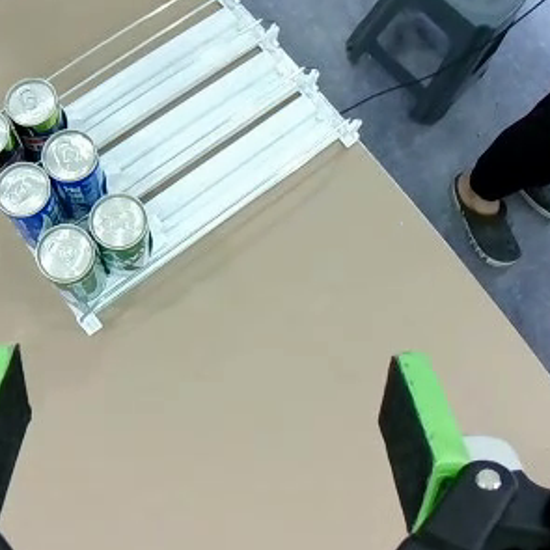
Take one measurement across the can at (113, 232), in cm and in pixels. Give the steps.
Real size ≈ 5.2 cm
Edges: (90, 232), (150, 232)
Apparent size = 150 - 90 = 60 px
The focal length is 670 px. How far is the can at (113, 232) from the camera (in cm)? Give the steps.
Distance from the camera = focal length · real size / apparent size = 670 · 5.2 / 60 = 58.1 cm
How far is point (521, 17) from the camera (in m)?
1.93
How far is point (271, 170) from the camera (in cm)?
74.9
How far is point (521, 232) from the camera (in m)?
1.72
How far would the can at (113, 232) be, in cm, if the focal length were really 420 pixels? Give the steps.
Distance from the camera = focal length · real size / apparent size = 420 · 5.2 / 60 = 36.4 cm
